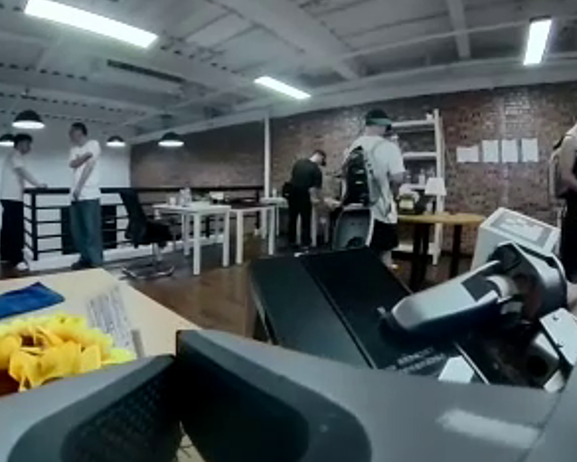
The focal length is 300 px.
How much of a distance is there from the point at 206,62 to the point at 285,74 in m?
1.336

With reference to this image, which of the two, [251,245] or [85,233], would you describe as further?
[251,245]

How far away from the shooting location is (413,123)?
13.436 feet

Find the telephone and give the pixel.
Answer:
(463,303)

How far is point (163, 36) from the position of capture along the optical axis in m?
3.060

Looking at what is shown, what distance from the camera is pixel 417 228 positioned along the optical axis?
3.021m

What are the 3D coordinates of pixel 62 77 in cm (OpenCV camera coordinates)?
(-356.6, -255.4, 349.7)

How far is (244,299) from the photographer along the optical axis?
2697 millimetres

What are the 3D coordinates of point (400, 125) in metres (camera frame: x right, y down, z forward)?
(1.627, -1.413, 4.222)

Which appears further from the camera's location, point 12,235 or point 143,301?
point 12,235

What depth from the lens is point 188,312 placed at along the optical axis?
227.7cm

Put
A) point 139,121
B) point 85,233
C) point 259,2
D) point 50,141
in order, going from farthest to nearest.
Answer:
point 139,121 → point 50,141 → point 85,233 → point 259,2

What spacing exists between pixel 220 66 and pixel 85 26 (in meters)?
2.899

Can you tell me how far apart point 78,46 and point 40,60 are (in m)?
1.013

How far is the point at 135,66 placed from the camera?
3360 millimetres

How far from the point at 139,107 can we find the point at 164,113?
0.495 metres

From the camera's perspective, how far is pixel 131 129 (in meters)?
4.957

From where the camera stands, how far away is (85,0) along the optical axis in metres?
1.939
